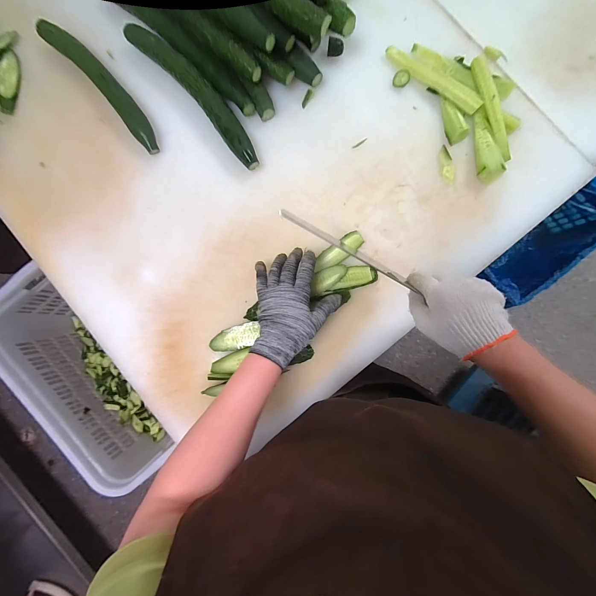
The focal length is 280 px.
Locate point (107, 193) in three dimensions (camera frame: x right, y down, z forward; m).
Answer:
(-0.327, -0.180, 0.481)

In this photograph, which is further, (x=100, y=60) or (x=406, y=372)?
(x=406, y=372)

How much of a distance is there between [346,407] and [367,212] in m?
0.32

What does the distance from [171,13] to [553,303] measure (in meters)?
1.77

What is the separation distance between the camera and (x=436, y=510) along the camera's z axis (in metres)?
0.16

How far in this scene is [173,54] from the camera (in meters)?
0.45

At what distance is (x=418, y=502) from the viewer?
0.16m

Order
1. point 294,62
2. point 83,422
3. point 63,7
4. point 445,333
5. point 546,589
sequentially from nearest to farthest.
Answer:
1. point 546,589
2. point 445,333
3. point 294,62
4. point 63,7
5. point 83,422

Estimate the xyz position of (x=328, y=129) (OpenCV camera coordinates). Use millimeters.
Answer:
(52, -286, 474)

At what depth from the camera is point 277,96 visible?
0.47m

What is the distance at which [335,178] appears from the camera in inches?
18.57

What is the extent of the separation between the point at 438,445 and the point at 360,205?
36.9 cm

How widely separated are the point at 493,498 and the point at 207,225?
474 mm

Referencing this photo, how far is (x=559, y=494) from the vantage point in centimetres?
16.1

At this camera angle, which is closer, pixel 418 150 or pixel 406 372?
pixel 418 150

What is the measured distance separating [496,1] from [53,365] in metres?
1.41

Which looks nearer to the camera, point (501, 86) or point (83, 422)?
point (501, 86)

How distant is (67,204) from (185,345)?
1.039 feet

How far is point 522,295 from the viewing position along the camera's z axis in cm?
106.6

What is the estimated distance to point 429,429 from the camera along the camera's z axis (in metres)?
0.22

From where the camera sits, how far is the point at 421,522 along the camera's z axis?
0.15 metres

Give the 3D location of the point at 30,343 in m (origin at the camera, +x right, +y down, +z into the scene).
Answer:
(-0.820, 0.138, 0.858)

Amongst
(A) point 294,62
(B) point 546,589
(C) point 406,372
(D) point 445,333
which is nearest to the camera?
(B) point 546,589
